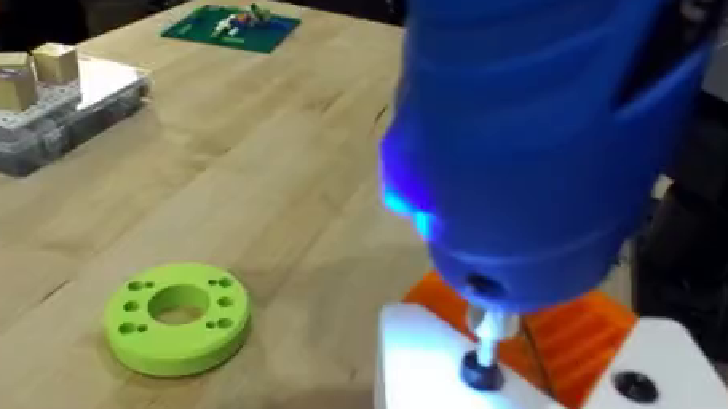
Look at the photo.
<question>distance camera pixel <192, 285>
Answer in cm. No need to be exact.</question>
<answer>38 centimeters</answer>
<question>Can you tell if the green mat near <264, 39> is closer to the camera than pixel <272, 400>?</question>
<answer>nope</answer>
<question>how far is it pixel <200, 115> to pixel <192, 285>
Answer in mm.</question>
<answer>300 millimeters</answer>
